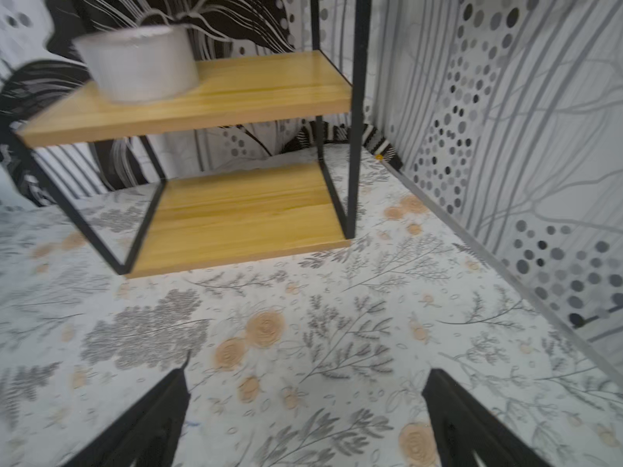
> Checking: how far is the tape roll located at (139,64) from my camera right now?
approx. 22.4 centimeters
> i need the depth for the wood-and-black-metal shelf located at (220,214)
approx. 38.6 centimeters
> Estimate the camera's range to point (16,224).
approx. 41.1 centimeters
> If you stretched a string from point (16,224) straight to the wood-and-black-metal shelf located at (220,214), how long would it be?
approx. 34.0 centimeters
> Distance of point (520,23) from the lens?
approx. 29.1 centimeters
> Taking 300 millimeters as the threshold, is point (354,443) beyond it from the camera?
no
